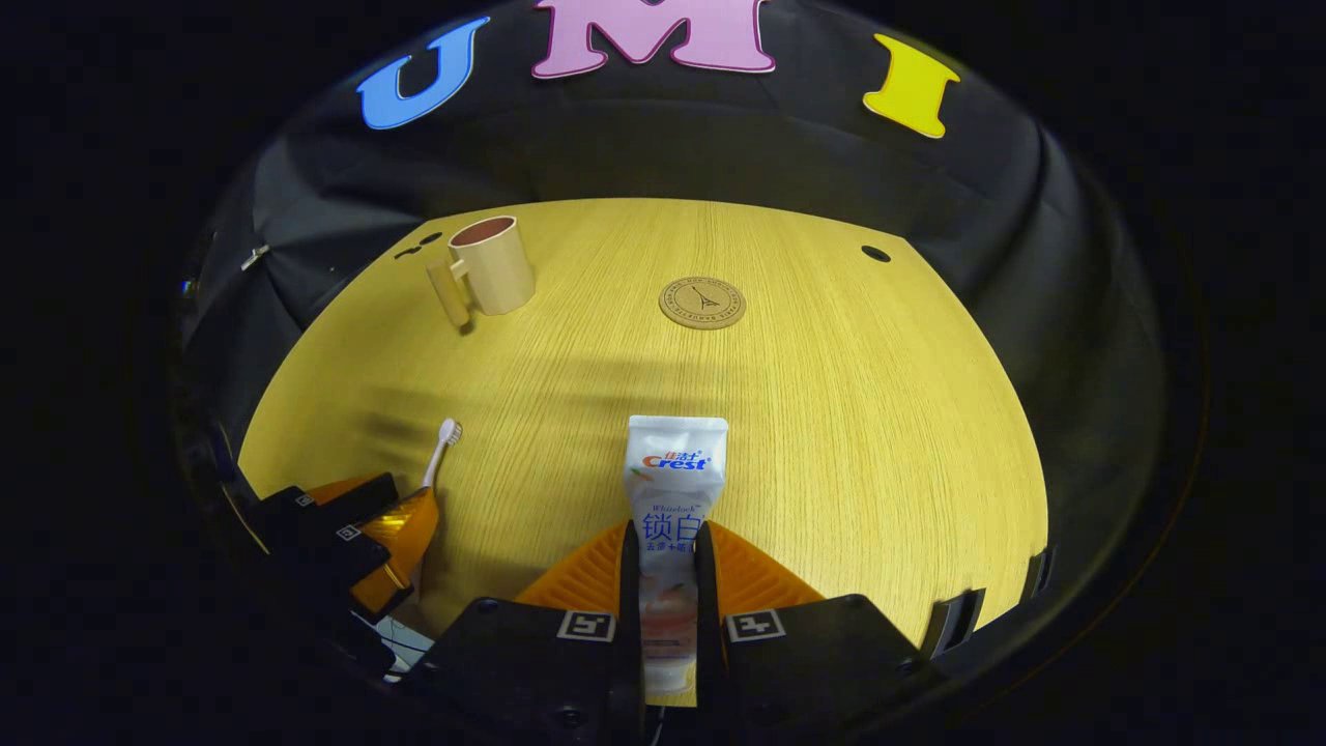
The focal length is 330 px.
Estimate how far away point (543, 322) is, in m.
0.315
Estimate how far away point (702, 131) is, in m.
0.386
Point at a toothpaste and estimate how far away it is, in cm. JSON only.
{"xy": [674, 469], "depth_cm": 12.5}
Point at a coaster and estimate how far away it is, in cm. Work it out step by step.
Location: (701, 302)
Edge pixels: (660, 303), (745, 303)
Apparent size = 745 - 660 = 85 px
Physical size ≈ 8.7 cm
Depth = focal length × physical size / apparent size = 330 × 8.7 / 85 = 33.8 cm
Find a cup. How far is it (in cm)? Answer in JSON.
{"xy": [490, 262], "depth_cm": 27.7}
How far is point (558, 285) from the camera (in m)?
0.358
